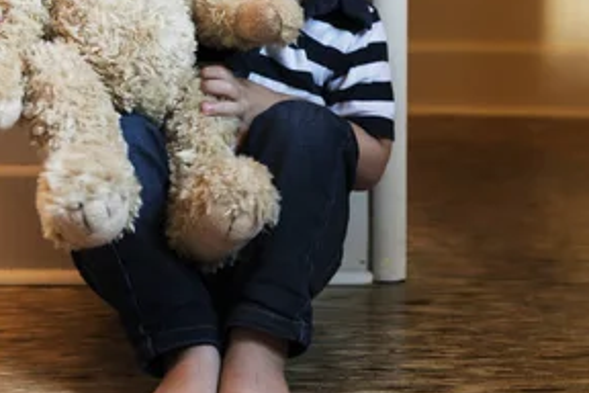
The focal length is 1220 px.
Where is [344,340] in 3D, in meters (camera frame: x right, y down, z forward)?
(0.05, 0.14, 1.18)

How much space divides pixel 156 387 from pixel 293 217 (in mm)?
186

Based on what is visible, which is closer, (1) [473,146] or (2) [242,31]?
(2) [242,31]

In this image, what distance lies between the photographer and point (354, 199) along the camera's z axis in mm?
1315

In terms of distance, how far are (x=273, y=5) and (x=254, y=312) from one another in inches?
10.4

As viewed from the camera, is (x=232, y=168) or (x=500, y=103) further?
(x=500, y=103)

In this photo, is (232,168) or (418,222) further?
(418,222)

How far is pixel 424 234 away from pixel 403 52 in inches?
12.8

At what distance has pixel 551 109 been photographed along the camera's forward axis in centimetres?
223

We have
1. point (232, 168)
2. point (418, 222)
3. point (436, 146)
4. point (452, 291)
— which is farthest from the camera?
point (436, 146)

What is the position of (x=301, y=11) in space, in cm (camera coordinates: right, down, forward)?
(1, -17, 109)

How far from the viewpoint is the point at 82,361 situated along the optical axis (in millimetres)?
1138

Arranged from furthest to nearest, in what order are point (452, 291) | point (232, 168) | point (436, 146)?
point (436, 146) > point (452, 291) > point (232, 168)

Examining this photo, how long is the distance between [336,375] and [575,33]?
1.29 meters

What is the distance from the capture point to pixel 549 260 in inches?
55.5

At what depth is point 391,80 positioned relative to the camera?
4.01 feet

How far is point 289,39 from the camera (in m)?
1.07

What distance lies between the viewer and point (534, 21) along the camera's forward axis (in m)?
2.21

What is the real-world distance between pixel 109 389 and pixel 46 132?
0.23m

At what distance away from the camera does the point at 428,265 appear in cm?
141

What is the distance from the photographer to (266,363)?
3.38 ft

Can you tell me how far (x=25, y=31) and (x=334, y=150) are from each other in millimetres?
283

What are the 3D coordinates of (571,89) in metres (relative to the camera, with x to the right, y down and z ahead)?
(0.51, -0.20, 2.22)
